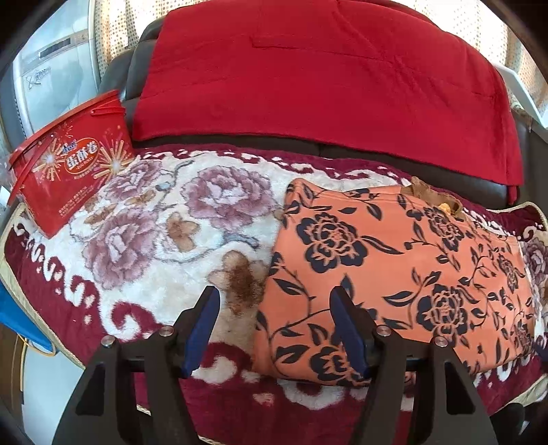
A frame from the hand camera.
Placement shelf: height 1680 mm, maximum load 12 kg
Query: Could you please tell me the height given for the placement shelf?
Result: 1680 mm
Query: Out of the red quilt seen at (325, 79) and the floral blanket seen at (164, 240), which one is the farther away?
Result: red quilt
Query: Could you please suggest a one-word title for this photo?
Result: Laundry
Query: Is the separation between the brownish collar seen at (431, 199) and the camera under 16 centimeters? True or false?
Result: false
Query: The floral blanket seen at (164, 240) is how far from the red quilt seen at (325, 79) (centimeters)? Leave out the unit.
Result: 44.7
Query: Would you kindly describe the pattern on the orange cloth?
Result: It has a print of dark flowers and leaves.
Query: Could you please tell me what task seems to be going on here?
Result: Folding a garment
Query: The point at (214, 151) is how far from the camera (centimeters)? Leave out the unit.
Result: 38.6
